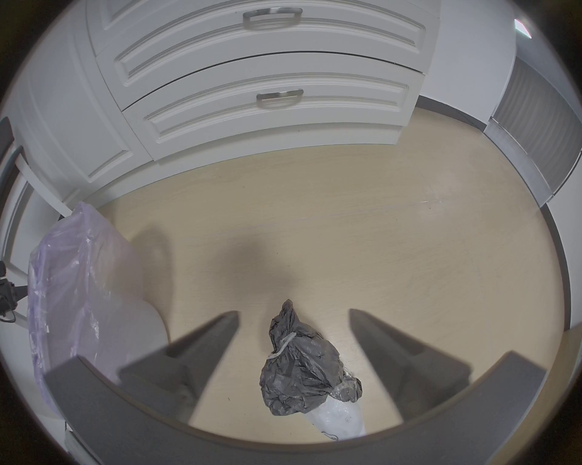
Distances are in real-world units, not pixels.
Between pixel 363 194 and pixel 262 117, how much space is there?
12.31 inches

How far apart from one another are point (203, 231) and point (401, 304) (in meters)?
0.422

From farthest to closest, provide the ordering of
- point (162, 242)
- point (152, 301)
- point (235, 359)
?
1. point (162, 242)
2. point (152, 301)
3. point (235, 359)

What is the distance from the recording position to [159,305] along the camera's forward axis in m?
0.248

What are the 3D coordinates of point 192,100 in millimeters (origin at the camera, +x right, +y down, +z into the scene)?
(-226, -303, 256)

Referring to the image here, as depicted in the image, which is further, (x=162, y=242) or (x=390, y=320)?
(x=162, y=242)

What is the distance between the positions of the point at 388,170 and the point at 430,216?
0.566 ft

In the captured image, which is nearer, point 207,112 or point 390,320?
point 390,320

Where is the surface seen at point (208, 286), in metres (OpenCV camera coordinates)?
(-0.155, 0.102, 0.266)

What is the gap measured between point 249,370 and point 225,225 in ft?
0.922

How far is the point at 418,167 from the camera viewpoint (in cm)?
39.6

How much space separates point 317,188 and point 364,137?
0.265 metres

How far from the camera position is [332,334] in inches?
8.57

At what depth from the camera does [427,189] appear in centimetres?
35.2

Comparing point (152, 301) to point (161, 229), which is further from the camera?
point (161, 229)

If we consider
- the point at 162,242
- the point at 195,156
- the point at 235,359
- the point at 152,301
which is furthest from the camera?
the point at 195,156

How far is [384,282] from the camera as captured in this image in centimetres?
25.0

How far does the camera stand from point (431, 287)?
0.769ft

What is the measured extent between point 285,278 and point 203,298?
0.522 feet

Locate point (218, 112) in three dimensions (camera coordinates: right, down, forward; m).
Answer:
(-0.174, -0.288, 0.300)

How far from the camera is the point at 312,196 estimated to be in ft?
1.150

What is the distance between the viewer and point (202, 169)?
0.427 meters

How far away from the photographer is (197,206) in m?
0.360
